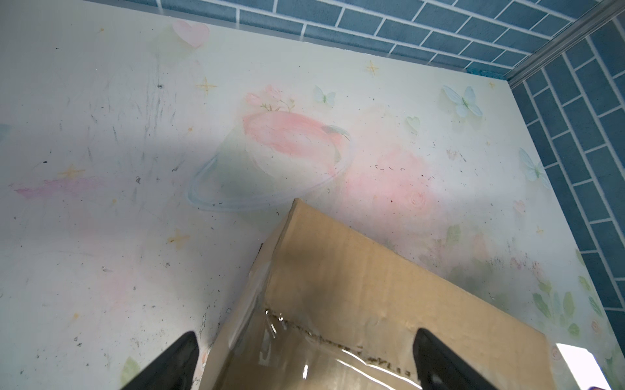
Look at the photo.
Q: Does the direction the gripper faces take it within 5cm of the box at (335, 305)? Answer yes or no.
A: yes
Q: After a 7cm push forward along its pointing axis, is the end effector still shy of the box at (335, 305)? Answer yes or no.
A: no
